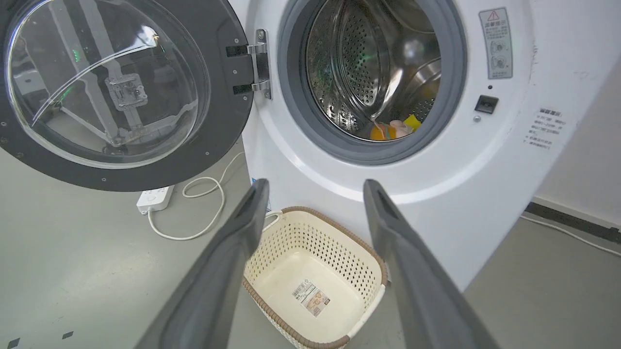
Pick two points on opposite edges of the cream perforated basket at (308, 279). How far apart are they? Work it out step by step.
True size ≈ 25.3 cm
Edge pixels: (277, 328), (343, 228)
Apparent size = √((343 - 277)² + (328 - 228)²) = 120 px
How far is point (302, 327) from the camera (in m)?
0.52
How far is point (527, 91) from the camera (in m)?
0.26
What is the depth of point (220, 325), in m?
0.06
